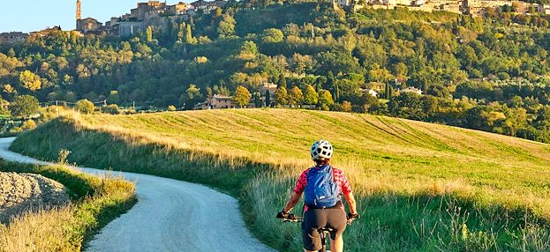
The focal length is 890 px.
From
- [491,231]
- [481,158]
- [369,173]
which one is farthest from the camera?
[481,158]

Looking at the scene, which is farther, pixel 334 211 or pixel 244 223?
pixel 244 223

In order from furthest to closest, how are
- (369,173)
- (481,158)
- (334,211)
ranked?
(481,158) > (369,173) > (334,211)

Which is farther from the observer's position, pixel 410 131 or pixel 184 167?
pixel 410 131

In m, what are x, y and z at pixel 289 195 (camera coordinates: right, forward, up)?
(0.33, 20.84, -1.62)

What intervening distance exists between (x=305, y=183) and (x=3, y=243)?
20.6 feet

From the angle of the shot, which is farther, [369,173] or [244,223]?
[369,173]

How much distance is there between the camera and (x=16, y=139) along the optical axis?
64.5 m

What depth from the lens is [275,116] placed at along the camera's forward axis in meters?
77.6

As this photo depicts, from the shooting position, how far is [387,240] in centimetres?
1447

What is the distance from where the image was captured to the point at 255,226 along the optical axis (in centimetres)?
1985

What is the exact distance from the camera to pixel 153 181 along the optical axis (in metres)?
35.3

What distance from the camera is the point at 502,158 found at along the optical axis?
58.9 metres

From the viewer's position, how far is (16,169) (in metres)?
44.8

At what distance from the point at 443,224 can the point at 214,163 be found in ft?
75.9

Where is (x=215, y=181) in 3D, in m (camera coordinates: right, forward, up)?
(-2.30, 34.63, -2.14)

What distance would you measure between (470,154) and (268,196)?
4076cm

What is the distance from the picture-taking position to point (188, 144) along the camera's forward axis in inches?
1750

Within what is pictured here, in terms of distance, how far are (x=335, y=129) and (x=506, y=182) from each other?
150 ft

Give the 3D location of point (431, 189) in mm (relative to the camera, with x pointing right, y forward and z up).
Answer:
(3126, 17949, -1282)

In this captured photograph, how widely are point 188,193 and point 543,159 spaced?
35.3 m

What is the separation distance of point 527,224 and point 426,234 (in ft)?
5.08

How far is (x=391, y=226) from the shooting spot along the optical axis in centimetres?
1531
